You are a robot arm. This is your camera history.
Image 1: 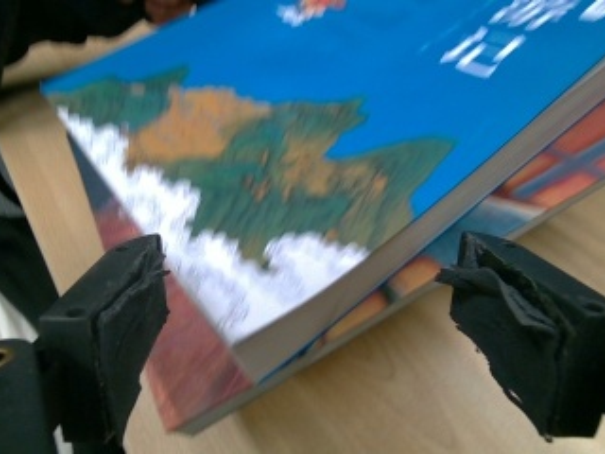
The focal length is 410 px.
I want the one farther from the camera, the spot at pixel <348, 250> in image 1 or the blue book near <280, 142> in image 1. The blue book near <280, 142> in image 1.
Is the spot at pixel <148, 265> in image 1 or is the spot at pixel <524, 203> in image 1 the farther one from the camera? The spot at pixel <524, 203> in image 1.
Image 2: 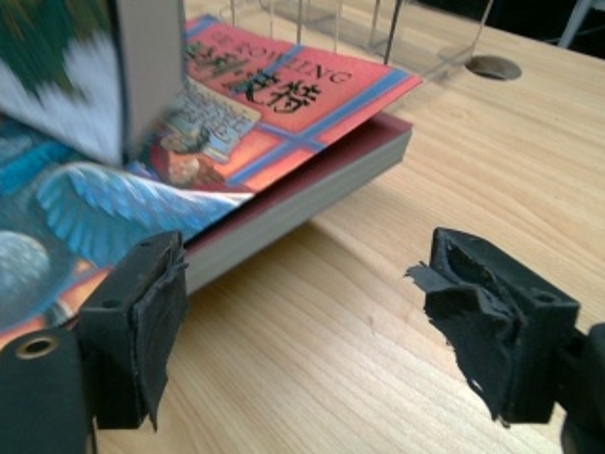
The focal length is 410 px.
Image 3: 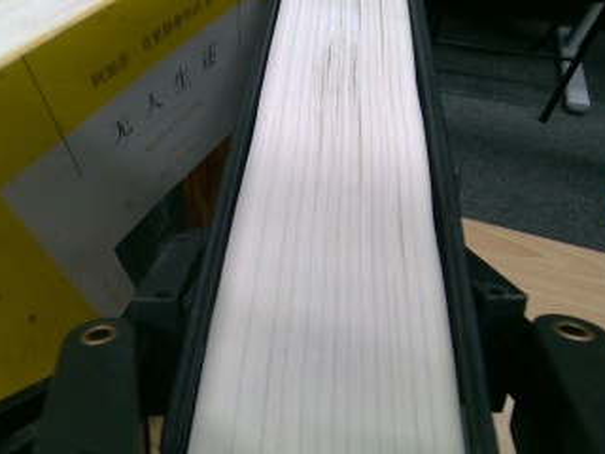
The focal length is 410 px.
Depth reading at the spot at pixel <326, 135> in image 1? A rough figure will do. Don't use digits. One hundred fifty-one millimetres.
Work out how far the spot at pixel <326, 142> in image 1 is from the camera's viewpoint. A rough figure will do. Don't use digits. One hundred forty-eight millimetres.
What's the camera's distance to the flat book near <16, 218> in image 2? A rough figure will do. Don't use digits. One hundred forty millimetres.
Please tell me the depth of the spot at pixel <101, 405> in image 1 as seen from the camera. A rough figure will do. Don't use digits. Sixty-five millimetres.
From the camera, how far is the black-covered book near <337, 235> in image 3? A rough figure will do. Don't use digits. Eighty millimetres.
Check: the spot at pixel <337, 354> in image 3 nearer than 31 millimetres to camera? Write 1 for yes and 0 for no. 0
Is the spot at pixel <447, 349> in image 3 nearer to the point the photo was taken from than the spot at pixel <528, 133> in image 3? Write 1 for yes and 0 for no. 1
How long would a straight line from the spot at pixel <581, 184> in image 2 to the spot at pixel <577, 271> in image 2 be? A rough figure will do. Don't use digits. Seventy-eight millimetres.
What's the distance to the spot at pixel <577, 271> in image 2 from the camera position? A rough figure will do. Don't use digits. Two hundred twenty-eight millimetres.
